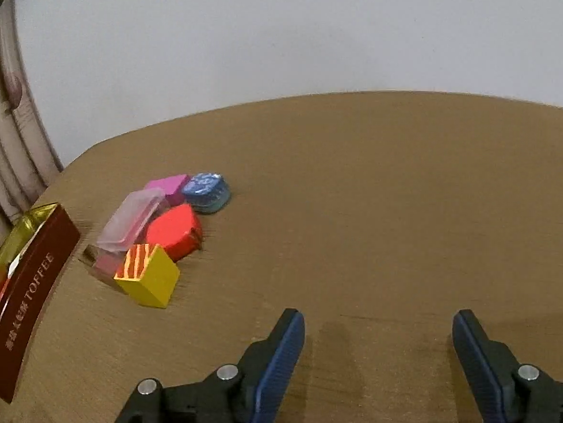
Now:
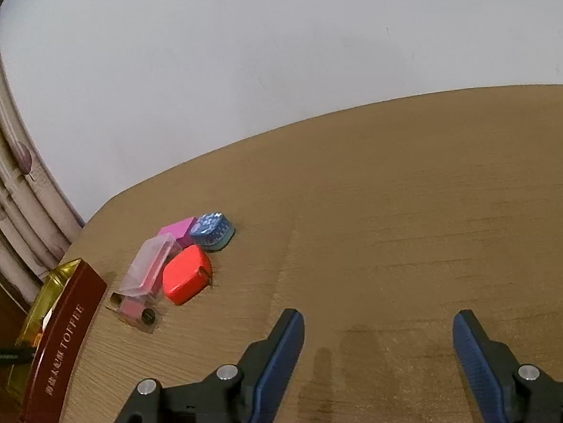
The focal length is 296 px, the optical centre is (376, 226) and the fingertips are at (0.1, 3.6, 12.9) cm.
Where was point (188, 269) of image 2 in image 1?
[177, 230]
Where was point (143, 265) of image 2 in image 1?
[125, 219]
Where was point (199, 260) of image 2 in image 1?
[191, 222]
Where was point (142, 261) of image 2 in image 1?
[124, 214]
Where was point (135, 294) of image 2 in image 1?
[114, 249]
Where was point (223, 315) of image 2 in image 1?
[212, 284]
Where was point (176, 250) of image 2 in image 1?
[164, 207]
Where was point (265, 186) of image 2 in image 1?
[271, 153]
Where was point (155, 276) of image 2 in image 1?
[138, 232]
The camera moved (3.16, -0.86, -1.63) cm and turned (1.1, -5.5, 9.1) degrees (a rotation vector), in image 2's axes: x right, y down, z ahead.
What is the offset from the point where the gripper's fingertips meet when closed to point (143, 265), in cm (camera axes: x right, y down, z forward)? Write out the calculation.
Same point in image 1: (125, 219)
Lens distortion: large, but it has little effect on this depth
With the camera's turn undone = (125, 219) rotated by (-1.1, 5.5, -9.1) degrees = (172, 260)
Disparity in x = 172 - 143 = 29 px
Pixels from centre = 172 - 376 = -204 px
Depth = (focal length * move right - pixels from centre * move ahead) / disparity = (296 * 3.16 - (-204) * (-1.63)) / 29 = (935.36 - 332.52) / 29 = 602.84 / 29 = 20.8 cm
Right of the camera ~ -21.6 cm
Down from the camera ~ 3.6 cm
From the fingertips = (right, down, depth) - fingertips = (-21.6, 3.6, 20.8) - (0.1, 3.6, 12.9) = (-21.7, 0.0, 7.9) cm
If I closed now, would that point be between the fingertips? no
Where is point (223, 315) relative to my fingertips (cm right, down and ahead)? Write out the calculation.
Same point in image 1: (212, 284)
Lens distortion: too large to triangulate
Estimated depth ~ 17.5 cm
Right of the camera ~ -10.4 cm
Down from the camera ~ 6.0 cm
From the fingertips = (right, down, depth) - fingertips = (-10.4, 6.0, 17.5) - (0.1, 3.6, 12.9) = (-10.5, 2.4, 4.6) cm
If I closed now, would that point be between the fingertips? no
